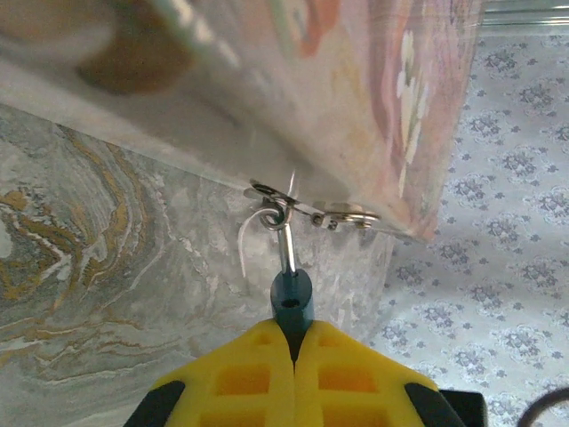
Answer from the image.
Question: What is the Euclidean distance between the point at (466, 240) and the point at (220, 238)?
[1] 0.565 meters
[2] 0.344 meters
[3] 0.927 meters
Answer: [1]

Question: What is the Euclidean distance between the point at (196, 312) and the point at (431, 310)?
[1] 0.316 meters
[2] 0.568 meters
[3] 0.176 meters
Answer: [2]

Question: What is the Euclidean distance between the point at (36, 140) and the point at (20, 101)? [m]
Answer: 0.010 meters.

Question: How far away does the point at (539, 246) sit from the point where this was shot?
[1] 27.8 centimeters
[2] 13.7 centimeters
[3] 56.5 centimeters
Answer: [3]

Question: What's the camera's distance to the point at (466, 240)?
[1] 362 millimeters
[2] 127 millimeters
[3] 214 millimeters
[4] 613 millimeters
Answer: [4]

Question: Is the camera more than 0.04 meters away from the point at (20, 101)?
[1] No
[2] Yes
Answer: [2]

